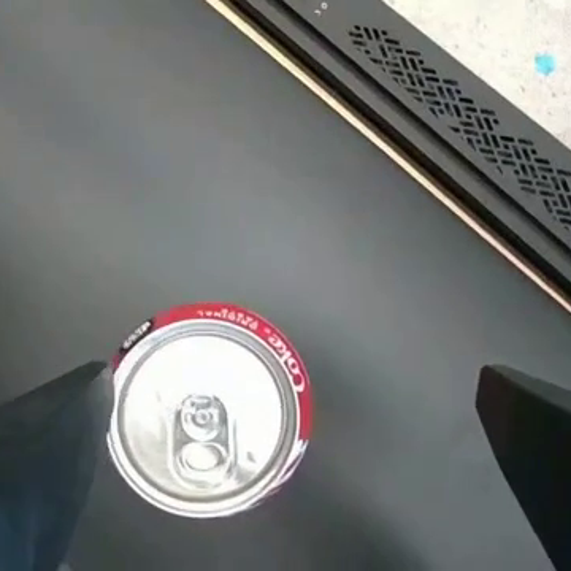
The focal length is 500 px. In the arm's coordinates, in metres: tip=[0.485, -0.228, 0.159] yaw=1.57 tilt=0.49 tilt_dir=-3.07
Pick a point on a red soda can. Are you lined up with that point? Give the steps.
Red soda can: pixel (206, 408)
Where the gripper would land: (292, 370)
Gap right in the picture ≈ -0.023 m
Gap up in the picture ≈ -0.009 m
Picture right, in the arm's axes = (cos(yaw), sin(yaw)) = (cos(1.57), sin(1.57)) = (0.001, 1.000)
Picture up, in the arm's axes = (-sin(yaw), cos(yaw)) = (-1.000, 0.001)
Move = gap right * picture right + gap up * picture up = -0.023 * (0.001, 1.000) + (-0.009) * (-1.000, 0.001) = (0.009, -0.023) m
New position = tip + move = (0.485, -0.228) + (0.009, -0.023) = (0.494, -0.251) m
Distance to move = sqrt(0.009^2 + (-0.023)^2) = 0.025 m
Lined up (within 0.02 m)? 0.025 >= 0.02, so no
